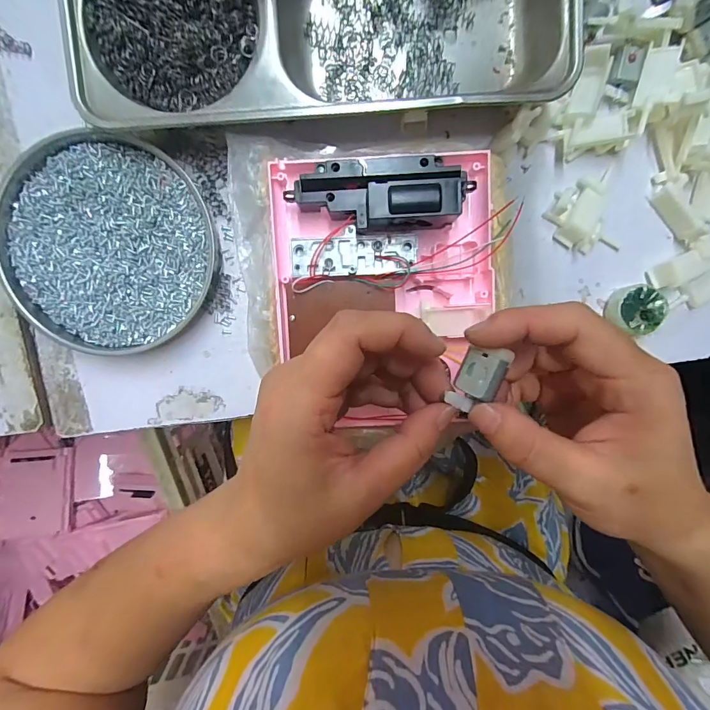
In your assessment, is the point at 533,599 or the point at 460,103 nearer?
the point at 533,599

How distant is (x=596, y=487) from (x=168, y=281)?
271mm

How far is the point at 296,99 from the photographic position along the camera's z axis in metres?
0.227

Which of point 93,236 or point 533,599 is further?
point 93,236

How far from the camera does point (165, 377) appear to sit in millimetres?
284

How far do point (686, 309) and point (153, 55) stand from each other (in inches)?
15.05

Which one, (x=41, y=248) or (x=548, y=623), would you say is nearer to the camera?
(x=548, y=623)

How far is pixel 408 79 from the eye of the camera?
249 mm

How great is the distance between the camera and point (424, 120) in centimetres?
25.8

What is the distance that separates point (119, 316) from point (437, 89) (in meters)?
0.255

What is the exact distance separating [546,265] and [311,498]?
231mm

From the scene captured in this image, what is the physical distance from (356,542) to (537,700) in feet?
0.507

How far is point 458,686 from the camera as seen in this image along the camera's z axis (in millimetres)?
160

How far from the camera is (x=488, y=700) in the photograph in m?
0.154

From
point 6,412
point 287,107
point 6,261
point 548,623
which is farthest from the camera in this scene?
point 6,412

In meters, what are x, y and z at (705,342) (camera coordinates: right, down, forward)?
(0.258, -0.009, 0.288)

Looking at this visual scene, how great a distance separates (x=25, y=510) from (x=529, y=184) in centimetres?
98.4

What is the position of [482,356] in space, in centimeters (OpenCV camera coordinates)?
(5.6, 0.1, 17.2)

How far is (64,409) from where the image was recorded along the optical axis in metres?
0.286

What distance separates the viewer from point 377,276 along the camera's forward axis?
23.9cm

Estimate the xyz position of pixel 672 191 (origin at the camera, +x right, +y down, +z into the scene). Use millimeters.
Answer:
(211, -108, 260)

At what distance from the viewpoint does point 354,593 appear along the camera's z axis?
0.208 meters

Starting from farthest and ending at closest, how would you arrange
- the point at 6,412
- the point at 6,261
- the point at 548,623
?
1. the point at 6,412
2. the point at 6,261
3. the point at 548,623
